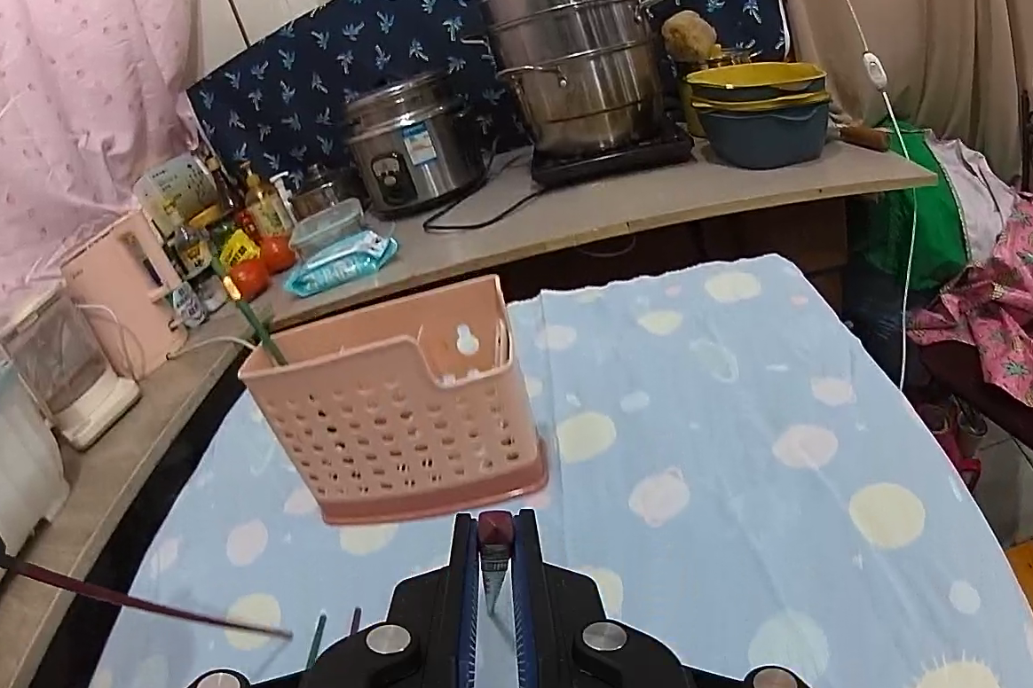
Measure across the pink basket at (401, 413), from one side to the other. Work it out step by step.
Actual size ≈ 15.9 cm
Edges: (363, 308), (420, 517)
Size in the image = √((420 − 363)² + (517 − 308)²) = 217 px
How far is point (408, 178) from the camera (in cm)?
96.6
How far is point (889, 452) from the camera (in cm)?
30.8
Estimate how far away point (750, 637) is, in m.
0.253
